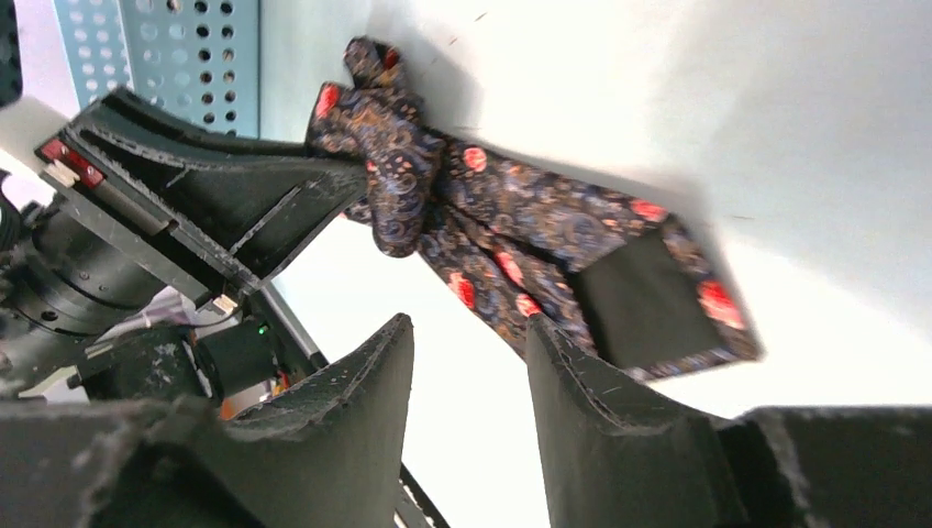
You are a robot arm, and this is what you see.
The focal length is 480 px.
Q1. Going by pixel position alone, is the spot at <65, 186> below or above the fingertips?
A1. above

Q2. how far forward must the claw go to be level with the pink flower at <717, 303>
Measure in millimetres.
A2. 9

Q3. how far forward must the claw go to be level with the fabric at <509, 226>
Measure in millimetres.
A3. 65

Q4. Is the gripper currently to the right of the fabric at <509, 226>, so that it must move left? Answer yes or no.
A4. no

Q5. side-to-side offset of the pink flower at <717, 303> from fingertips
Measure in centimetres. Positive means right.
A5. 8.4

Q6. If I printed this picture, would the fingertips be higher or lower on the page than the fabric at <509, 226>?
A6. lower

